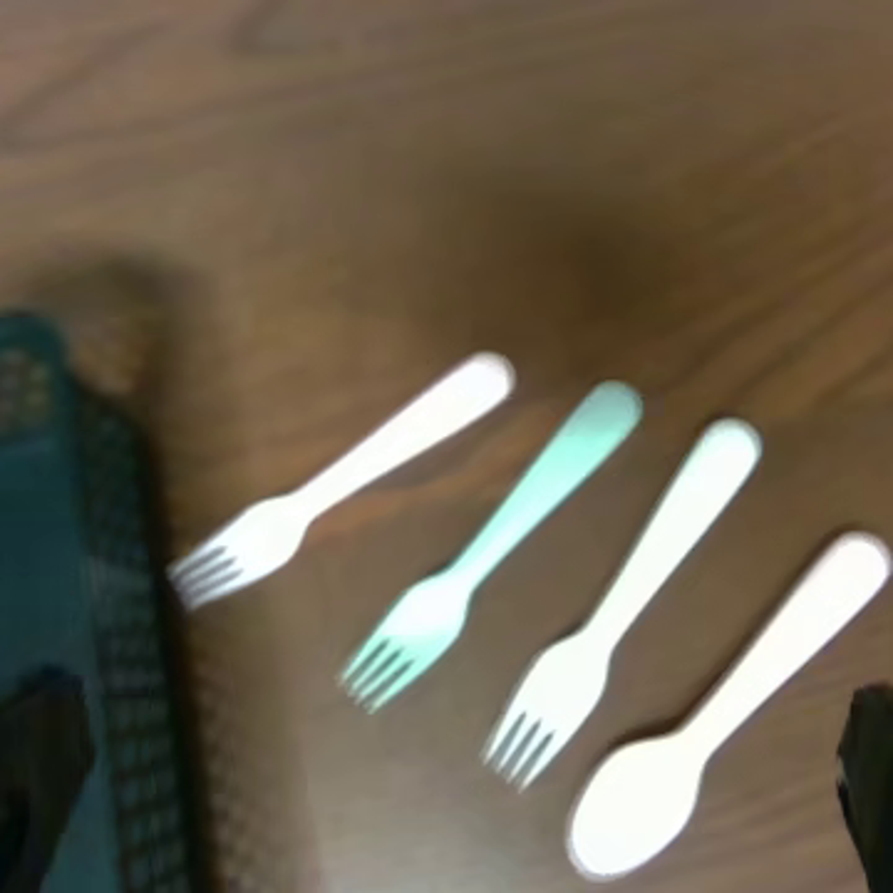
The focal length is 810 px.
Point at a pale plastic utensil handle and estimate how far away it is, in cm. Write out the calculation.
Location: (470, 393)
Edge pixels: (307, 513), (507, 362)
Apparent size = √((507 - 307)² + (513 - 362)²) = 251 px
Real size ≈ 10.4 cm
Depth = focal length · real size / apparent size = 810 · 10.4 / 251 = 33.6 cm
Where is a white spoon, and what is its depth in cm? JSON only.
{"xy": [641, 795], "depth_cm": 29.1}
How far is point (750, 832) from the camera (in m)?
0.287
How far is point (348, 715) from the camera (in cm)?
31.2
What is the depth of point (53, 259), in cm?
37.9
